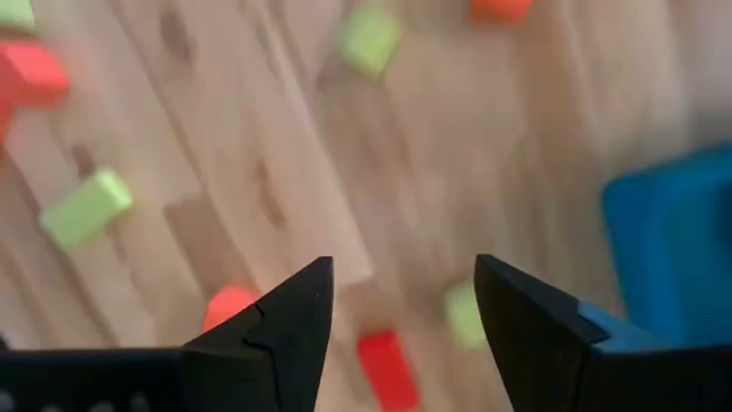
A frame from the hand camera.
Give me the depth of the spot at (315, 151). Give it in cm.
It's 25.5 cm away.
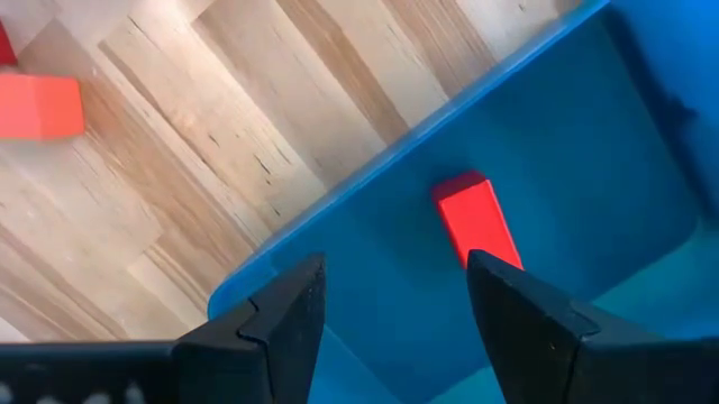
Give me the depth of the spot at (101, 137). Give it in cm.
It's 20.9 cm away.
